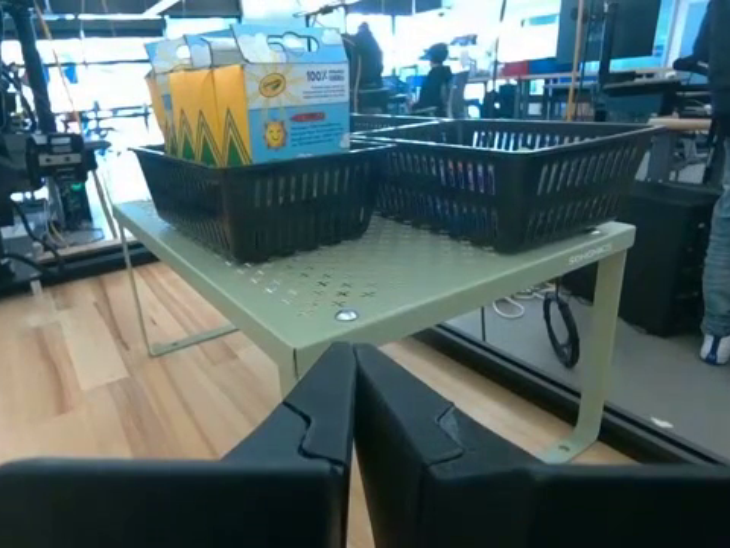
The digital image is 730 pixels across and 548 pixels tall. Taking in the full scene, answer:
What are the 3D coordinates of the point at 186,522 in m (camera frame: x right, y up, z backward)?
(-0.013, -0.019, -0.035)

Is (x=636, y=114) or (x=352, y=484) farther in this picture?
(x=636, y=114)

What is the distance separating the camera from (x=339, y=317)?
0.196m

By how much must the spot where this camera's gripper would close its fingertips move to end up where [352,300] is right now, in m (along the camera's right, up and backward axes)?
(-0.005, 0.008, -0.102)

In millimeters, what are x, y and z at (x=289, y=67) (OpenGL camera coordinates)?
(-38, 103, -244)

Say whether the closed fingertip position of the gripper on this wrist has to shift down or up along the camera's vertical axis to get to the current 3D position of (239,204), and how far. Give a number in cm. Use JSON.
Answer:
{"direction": "up", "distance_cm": 5.4}

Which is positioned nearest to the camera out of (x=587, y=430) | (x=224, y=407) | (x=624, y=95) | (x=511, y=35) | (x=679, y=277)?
(x=587, y=430)

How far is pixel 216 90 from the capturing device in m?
0.241

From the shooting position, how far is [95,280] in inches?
25.54

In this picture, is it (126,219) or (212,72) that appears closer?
(212,72)

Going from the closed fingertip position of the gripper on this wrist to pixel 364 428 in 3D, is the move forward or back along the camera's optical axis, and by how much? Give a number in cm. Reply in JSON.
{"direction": "back", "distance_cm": 2.1}

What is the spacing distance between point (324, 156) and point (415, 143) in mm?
55

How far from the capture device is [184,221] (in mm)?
294

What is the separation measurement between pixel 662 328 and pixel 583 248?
222.6cm

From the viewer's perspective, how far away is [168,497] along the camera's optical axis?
0.035 meters

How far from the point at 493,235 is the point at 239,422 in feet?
0.784

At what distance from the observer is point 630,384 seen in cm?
186.1

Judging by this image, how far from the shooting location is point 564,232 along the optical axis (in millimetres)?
273

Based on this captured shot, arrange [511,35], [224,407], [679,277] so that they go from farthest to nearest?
[511,35], [679,277], [224,407]

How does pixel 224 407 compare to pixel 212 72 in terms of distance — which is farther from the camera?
pixel 224 407

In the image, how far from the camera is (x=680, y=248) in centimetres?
207.3

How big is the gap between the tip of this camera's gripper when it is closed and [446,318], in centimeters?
11.0

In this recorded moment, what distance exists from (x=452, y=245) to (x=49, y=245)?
25.28 inches

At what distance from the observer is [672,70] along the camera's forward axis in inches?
117.13

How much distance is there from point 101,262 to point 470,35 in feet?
11.203

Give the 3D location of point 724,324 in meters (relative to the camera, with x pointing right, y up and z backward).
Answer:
(1.360, -0.195, -2.010)

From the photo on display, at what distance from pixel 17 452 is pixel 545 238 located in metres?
0.387
